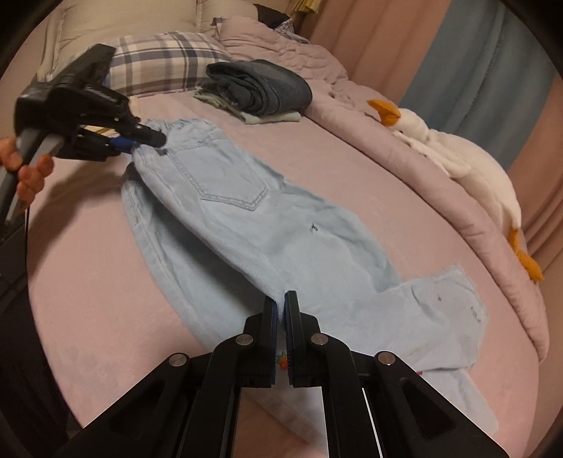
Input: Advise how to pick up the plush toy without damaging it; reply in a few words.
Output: Grip its soft body gently.
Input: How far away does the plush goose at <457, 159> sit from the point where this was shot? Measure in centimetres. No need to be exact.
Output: About 52 cm.
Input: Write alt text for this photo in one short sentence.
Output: A hand-held gripper touches light blue jeans on a pink bed, with a plush goose nearby.
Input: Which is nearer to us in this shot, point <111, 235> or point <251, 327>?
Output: Point <251, 327>.
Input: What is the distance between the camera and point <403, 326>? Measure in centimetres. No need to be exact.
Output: About 20 cm.
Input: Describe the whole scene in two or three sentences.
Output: Light blue jeans lie partly folded over on a bed with a pink sheet, and a black gripper held by a person's hand is at one end of them. Behind them are a stack of folded clothes, a plaid pillow, pink bedding and a white plush goose with orange feet. Pink and grey-blue curtains hang in the background, and black gripper fingers reach in from the bottom of the view.
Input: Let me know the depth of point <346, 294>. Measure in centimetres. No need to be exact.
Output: About 21 cm.
